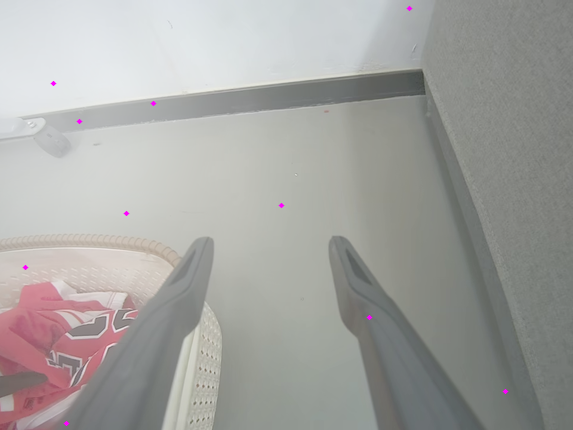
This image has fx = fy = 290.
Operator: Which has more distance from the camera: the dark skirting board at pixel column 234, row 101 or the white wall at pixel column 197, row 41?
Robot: dark skirting board
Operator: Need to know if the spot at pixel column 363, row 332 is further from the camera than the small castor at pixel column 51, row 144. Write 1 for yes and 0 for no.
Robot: 0
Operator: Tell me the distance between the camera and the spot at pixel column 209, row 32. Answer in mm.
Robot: 449
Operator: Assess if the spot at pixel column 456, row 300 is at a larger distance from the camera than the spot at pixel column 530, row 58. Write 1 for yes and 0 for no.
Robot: 1
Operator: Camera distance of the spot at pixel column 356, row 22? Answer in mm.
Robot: 430
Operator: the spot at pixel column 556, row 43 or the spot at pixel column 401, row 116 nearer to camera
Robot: spot at pixel column 556, row 43
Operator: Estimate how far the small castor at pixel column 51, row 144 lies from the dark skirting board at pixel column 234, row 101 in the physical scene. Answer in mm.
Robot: 358
